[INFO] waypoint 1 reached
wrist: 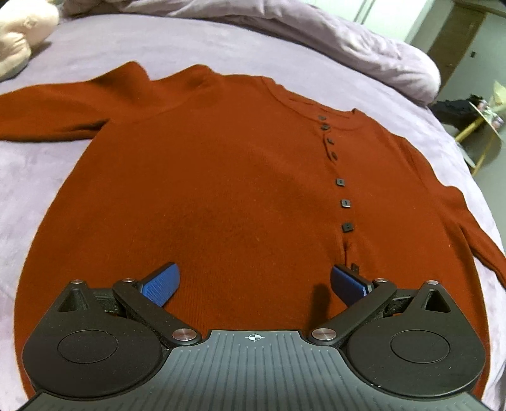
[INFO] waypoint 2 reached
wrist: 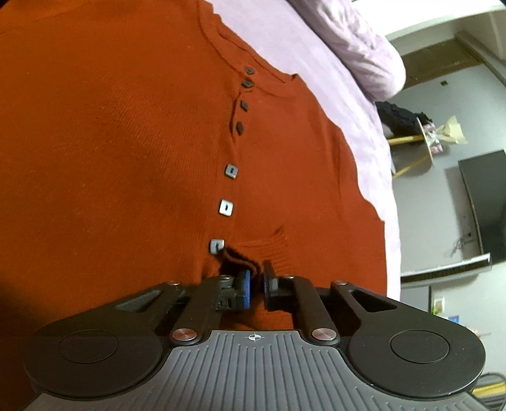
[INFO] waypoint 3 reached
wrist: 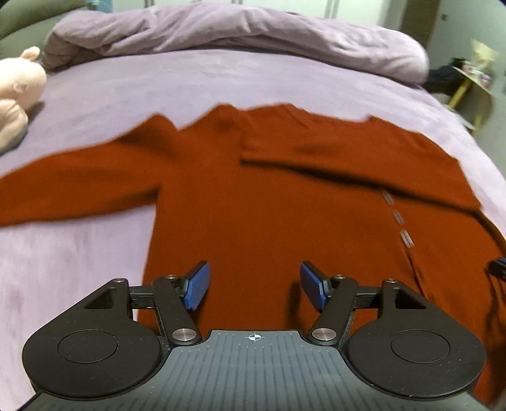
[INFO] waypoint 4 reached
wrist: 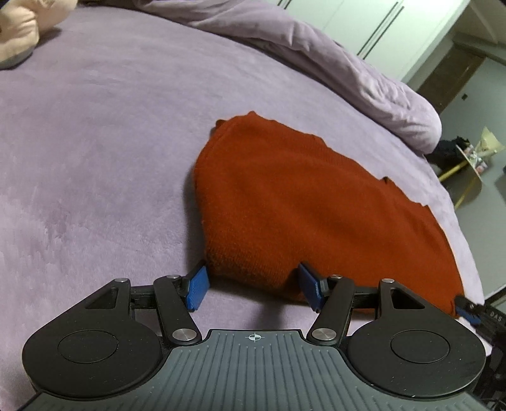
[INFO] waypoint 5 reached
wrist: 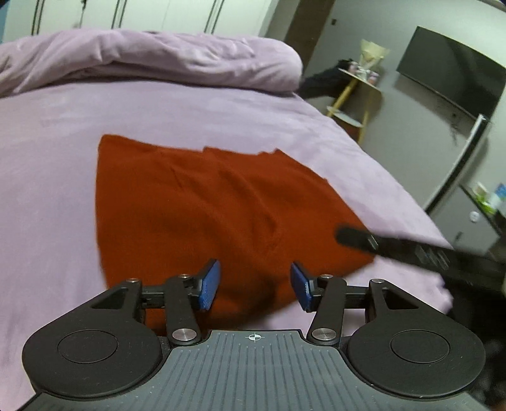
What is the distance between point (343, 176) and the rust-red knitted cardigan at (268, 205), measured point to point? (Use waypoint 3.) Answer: 10.2 cm
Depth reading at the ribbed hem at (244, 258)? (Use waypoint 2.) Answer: 14.4 cm
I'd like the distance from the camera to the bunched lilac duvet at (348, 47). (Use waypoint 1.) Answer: 61.4 cm
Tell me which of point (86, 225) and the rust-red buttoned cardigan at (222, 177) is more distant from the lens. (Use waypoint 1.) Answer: the rust-red buttoned cardigan at (222, 177)
